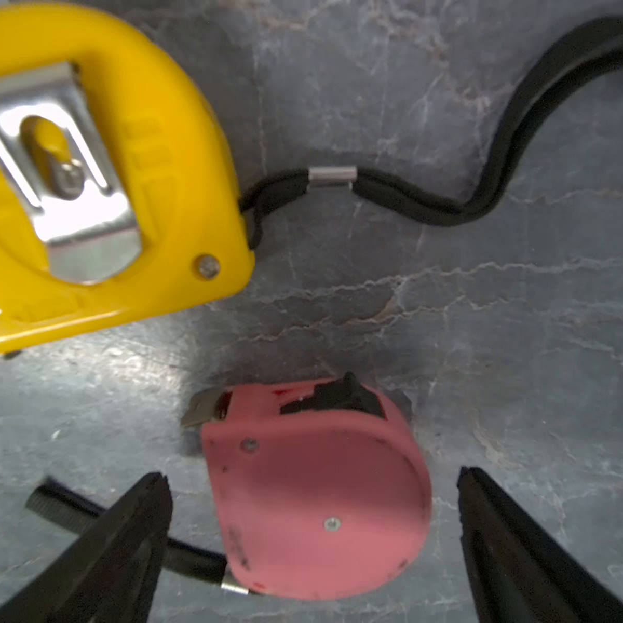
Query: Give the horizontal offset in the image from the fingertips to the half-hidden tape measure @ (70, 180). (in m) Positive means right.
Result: -0.044
